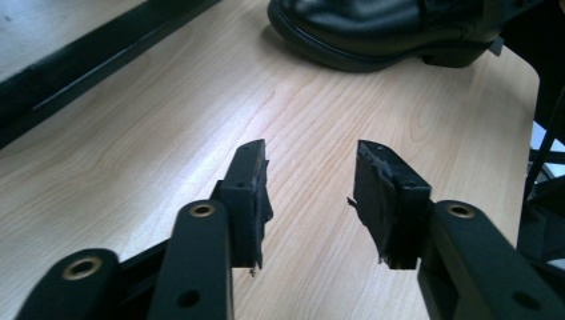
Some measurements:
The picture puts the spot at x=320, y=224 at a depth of 21.0 cm.
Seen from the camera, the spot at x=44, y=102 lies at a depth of 17.8 cm.
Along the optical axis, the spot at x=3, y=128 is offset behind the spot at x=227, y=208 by 8.9 cm.
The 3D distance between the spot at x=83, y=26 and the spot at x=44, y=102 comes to 7.9 cm.
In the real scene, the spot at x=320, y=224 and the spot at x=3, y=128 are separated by 20.3 cm, point to point.
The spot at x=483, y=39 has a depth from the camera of 30.5 cm.
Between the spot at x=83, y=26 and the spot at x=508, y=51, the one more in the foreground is the spot at x=83, y=26.
